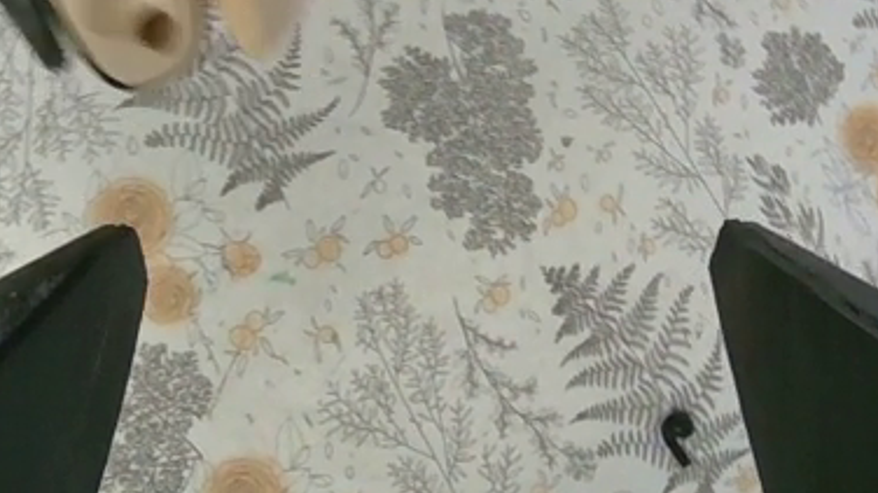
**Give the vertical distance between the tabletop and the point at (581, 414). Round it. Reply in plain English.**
Its height is 0 cm.

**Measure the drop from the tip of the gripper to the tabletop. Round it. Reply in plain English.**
The drop is 37 cm.

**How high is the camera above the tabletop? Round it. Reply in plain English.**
It's 52 cm up.

